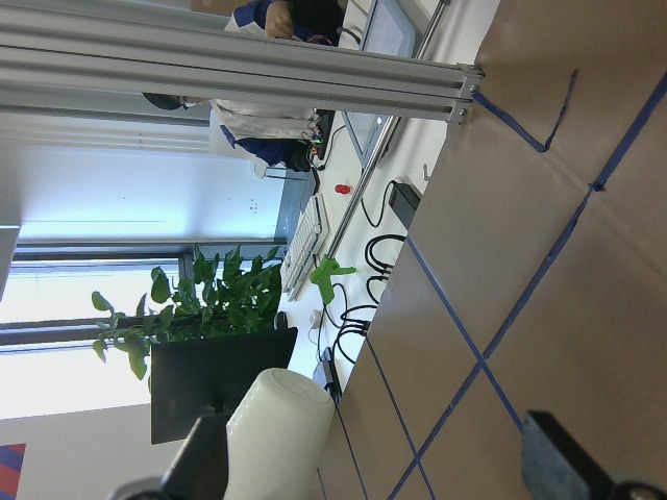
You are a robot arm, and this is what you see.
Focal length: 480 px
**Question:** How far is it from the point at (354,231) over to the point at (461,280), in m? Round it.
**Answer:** ~0.52 metres

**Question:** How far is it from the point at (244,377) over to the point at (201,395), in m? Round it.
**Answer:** ~0.11 metres

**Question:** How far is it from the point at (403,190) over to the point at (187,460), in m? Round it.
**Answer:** ~0.79 metres

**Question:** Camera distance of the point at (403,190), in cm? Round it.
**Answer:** About 87 centimetres.

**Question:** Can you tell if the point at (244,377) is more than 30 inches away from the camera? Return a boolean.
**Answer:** True

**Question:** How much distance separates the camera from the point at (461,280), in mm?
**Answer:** 624 millimetres from the camera.

